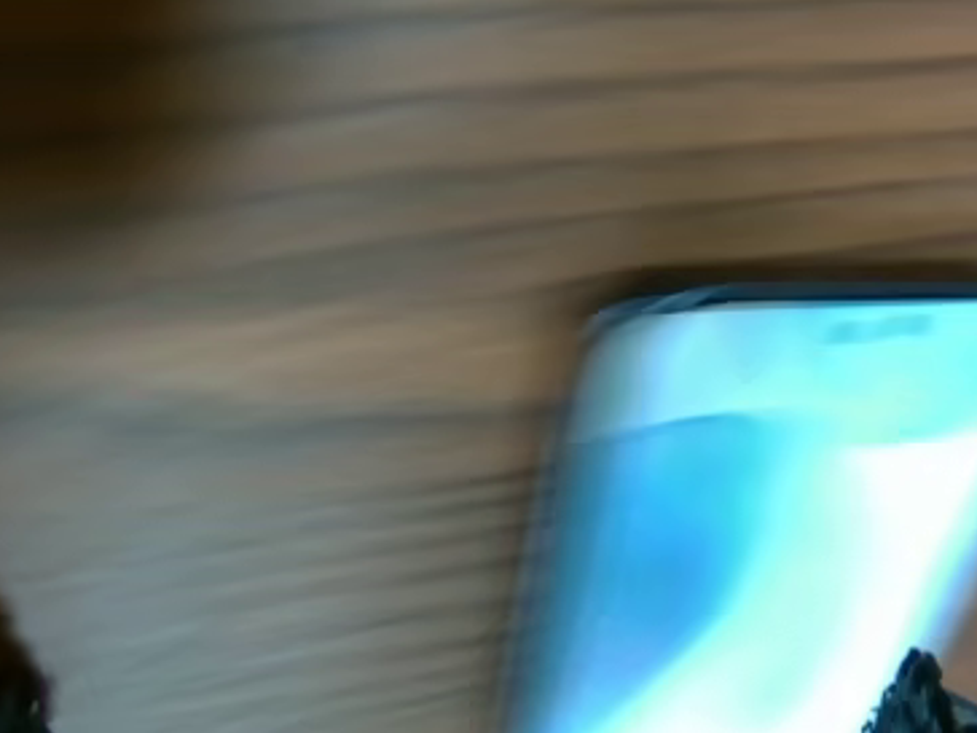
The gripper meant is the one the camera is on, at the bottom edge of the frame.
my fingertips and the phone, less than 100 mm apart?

Yep

